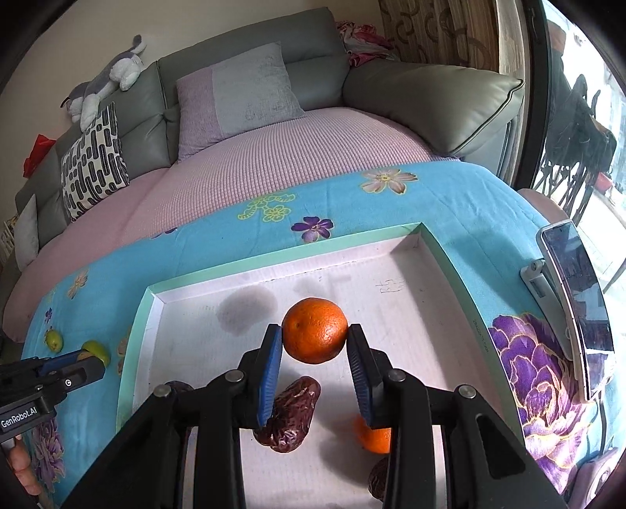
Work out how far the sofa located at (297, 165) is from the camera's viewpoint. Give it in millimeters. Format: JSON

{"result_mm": 396}

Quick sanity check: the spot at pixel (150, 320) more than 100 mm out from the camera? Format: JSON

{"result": true}

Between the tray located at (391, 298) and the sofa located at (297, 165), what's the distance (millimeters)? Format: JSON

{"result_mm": 305}

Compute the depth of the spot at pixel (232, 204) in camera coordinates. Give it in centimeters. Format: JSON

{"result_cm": 34.7}

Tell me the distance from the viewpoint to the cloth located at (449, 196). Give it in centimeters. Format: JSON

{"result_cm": 26.6}

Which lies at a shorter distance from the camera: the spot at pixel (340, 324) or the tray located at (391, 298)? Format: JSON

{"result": "spot at pixel (340, 324)"}

